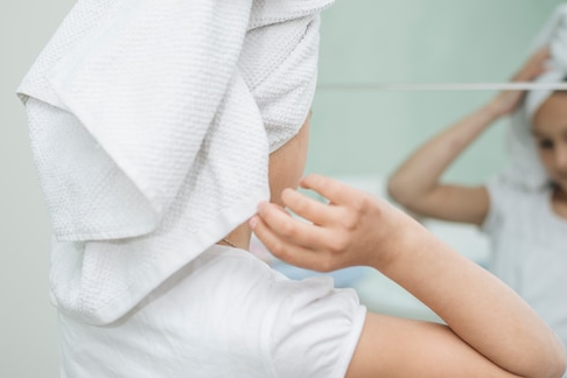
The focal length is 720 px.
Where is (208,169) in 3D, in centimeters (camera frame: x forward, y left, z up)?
(64, 7, 2)

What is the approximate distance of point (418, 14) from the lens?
1309mm

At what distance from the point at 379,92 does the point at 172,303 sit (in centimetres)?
82

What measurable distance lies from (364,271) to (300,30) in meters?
0.75

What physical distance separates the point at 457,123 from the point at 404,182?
150mm

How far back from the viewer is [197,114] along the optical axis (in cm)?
58

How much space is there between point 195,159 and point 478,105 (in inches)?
30.3

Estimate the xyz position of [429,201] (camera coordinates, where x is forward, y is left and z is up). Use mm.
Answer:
(1312, -266, -22)

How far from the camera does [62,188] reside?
67cm

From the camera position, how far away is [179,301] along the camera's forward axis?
67 cm

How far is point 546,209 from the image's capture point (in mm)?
1225

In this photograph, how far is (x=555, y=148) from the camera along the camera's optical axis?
1.20 meters

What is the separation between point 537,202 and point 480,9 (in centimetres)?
35

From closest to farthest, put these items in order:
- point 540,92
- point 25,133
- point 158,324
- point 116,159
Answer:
point 116,159 → point 158,324 → point 540,92 → point 25,133

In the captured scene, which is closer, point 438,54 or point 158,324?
point 158,324

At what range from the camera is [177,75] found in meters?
0.58

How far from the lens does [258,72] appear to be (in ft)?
2.20

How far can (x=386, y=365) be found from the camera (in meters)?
0.65

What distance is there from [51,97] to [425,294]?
395 millimetres

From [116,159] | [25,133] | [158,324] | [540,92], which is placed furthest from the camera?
[25,133]

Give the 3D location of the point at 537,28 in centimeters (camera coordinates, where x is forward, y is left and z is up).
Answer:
(119, -42, 27)

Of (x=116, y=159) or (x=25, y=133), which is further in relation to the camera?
(x=25, y=133)

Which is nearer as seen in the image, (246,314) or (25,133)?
(246,314)
